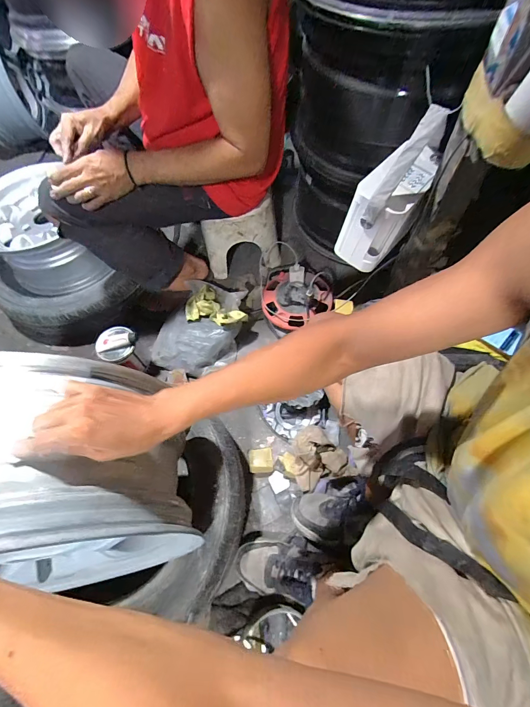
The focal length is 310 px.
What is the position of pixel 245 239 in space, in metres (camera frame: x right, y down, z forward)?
(-0.058, -0.334, 0.913)

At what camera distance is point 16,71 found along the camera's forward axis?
1073 millimetres

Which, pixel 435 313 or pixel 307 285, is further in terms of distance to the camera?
pixel 307 285

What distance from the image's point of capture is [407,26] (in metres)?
0.491

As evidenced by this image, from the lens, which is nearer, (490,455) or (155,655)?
(155,655)

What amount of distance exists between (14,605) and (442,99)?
91.6cm

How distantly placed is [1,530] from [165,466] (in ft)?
0.682

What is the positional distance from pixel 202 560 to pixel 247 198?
0.790 metres

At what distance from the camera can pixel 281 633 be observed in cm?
61.0

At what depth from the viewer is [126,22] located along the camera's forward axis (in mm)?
611

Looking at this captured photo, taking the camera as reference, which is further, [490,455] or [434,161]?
[434,161]

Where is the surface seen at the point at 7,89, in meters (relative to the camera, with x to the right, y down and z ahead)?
(-0.892, -0.915, 1.075)

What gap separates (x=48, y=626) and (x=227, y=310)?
0.774m

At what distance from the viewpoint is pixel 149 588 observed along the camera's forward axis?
583 millimetres

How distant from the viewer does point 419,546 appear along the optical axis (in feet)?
1.360

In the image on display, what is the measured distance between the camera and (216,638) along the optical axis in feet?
0.716

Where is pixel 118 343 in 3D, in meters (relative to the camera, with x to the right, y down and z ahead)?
(-0.375, -0.028, 0.802)

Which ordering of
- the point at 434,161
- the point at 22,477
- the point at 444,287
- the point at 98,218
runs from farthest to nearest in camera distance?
the point at 98,218, the point at 434,161, the point at 22,477, the point at 444,287

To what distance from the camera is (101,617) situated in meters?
0.220

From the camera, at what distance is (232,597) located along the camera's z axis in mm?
675

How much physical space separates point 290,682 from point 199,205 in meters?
0.797

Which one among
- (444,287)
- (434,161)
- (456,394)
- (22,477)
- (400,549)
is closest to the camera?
(444,287)

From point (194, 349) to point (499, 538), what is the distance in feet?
2.409
